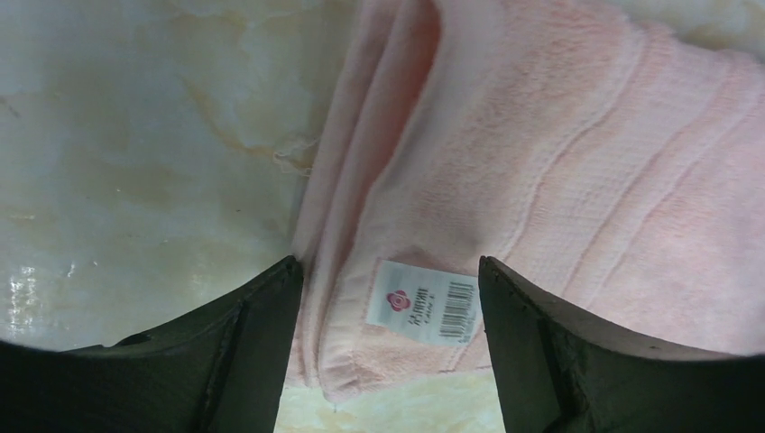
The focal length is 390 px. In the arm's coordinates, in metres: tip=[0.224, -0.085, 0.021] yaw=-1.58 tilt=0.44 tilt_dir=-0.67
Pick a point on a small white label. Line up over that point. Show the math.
Small white label: pixel (423, 306)
Going straight down, the gripper lands at: (387, 263)
Error right in the picture: about 0.013 m
Error up in the picture: about -0.019 m
Picture right, in the arm's axes = (cos(yaw), sin(yaw)) = (cos(-1.58), sin(-1.58)) = (-0.009, -1.000)
Picture up, in the arm's axes = (-sin(yaw), cos(yaw)) = (1.000, -0.009)
Move = error right * picture right + error up * picture up = 0.013 * (-0.009, -1.000) + (-0.019) * (1.000, -0.009) = (-0.019, -0.013) m
Target = tip + move = (0.224, -0.085) + (-0.019, -0.013) = (0.205, -0.098) m
Length of the move = sqrt((-0.019)^2 + (-0.013)^2) = 0.023 m
Already lined up (within 0.02 m)? 0.023 >= 0.02, so no
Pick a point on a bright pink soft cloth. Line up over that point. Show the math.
Bright pink soft cloth: pixel (543, 140)
Going straight down, the gripper lands at: (387, 263)
Error right in the picture: about 0.062 m
Error up in the picture: about 0.044 m
Picture right, in the arm's axes = (cos(yaw), sin(yaw)) = (cos(-1.58), sin(-1.58)) = (-0.009, -1.000)
Picture up, in the arm's axes = (-sin(yaw), cos(yaw)) = (1.000, -0.009)
Move = error right * picture right + error up * picture up = 0.062 * (-0.009, -1.000) + 0.044 * (1.000, -0.009) = (0.043, -0.062) m
Target = tip + move = (0.224, -0.085) + (0.043, -0.062) = (0.267, -0.147) m
Length of the move = sqrt(0.043^2 + (-0.062)^2) = 0.075 m
Already lined up (within 0.02 m)? 0.075 >= 0.02, so no
